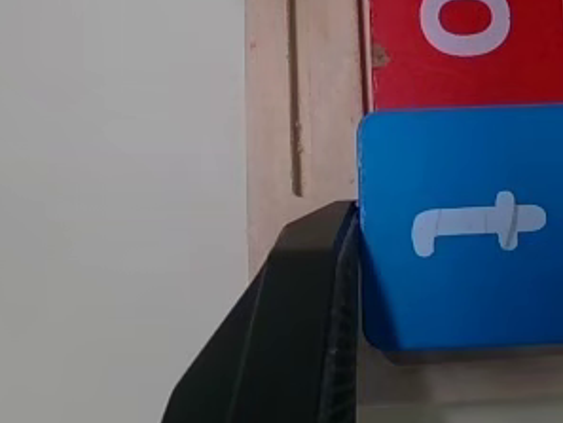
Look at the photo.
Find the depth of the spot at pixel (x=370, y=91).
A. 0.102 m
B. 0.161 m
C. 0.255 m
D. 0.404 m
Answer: A
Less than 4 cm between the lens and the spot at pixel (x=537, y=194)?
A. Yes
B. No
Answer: B
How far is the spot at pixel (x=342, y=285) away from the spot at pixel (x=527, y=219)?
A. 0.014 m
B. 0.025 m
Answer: B
